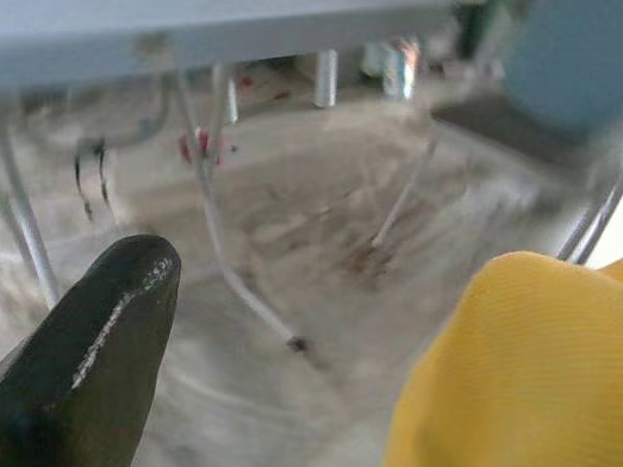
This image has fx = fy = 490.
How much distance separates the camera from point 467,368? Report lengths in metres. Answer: Roughly 0.099 m.
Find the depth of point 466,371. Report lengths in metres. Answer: Roughly 0.099 m.
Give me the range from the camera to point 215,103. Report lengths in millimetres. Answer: Roughly 810 mm.
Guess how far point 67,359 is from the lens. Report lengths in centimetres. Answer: Roughly 6.2 cm.
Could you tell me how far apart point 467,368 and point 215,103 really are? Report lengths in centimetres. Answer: Roughly 77.8 cm.
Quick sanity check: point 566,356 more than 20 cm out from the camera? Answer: No.
